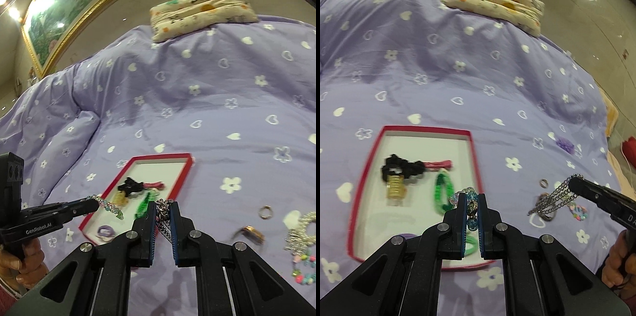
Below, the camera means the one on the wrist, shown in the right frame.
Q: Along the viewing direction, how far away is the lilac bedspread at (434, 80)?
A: I'd estimate 43.2 centimeters.
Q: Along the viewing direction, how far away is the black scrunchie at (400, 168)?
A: I'd estimate 24.8 centimeters.
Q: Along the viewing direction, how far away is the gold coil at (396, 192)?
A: I'd estimate 20.3 centimeters.
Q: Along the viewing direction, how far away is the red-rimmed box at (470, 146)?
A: I'd estimate 33.1 centimeters.
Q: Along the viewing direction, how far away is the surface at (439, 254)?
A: I'd estimate 6.4 centimeters.
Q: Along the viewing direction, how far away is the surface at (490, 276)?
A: I'd estimate 15.8 centimeters.
